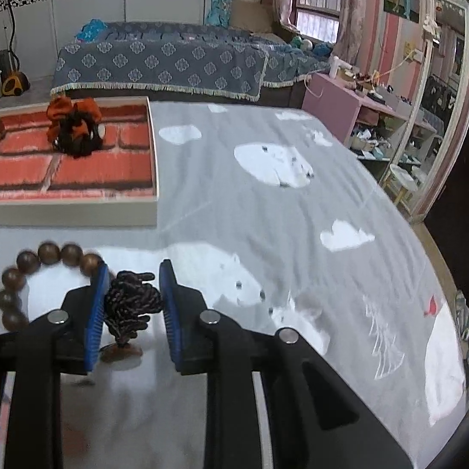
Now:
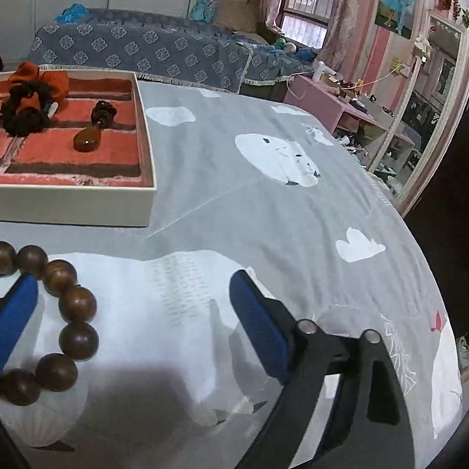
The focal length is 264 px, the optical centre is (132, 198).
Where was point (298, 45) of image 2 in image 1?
[314, 41]
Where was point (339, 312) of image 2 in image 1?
[317, 293]
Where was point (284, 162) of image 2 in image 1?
[279, 166]
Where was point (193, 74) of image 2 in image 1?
[213, 81]
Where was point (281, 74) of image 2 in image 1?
[298, 74]
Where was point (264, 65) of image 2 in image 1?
[281, 66]
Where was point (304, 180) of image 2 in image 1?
[296, 181]
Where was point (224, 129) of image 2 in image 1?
[225, 143]
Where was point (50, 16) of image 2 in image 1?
[70, 33]
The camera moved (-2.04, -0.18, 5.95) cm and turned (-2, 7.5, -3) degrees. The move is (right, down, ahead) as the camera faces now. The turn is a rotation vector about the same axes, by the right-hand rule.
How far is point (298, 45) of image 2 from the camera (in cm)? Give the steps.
In image 1: (314, 41)
Lens distortion: too large to triangulate
Depth ~ 214.4 cm
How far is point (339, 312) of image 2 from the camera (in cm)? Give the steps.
In image 1: (317, 293)
Lens distortion: too large to triangulate
Depth ~ 12.9 cm
